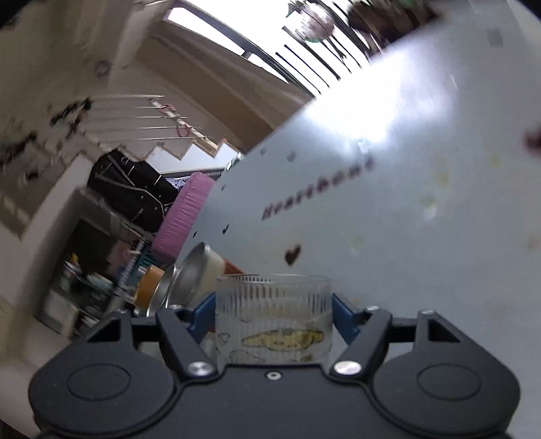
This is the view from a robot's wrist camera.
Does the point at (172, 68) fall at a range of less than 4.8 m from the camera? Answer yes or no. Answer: yes
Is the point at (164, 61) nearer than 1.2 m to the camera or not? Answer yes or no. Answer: no
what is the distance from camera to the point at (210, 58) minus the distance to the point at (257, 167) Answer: 1.50 m
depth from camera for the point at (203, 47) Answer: 1.99 m
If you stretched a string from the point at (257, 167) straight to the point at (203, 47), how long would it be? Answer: 2.36 m
